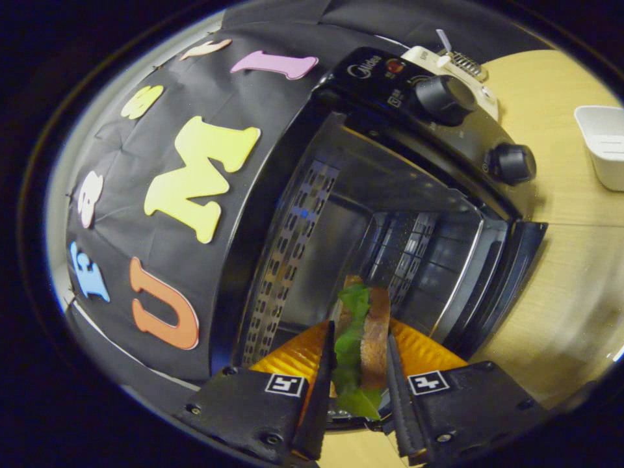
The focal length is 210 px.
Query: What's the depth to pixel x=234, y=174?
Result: Roughly 0.47 meters
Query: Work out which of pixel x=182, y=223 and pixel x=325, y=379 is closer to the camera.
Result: Pixel x=325, y=379
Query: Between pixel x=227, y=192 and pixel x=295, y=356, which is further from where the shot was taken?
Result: Pixel x=227, y=192
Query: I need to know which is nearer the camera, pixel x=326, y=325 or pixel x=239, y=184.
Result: Pixel x=326, y=325
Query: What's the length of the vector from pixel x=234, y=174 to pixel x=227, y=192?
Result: Roughly 0.05 meters
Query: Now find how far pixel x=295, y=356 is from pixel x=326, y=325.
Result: Roughly 0.04 meters
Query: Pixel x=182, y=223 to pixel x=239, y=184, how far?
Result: Roughly 0.20 meters
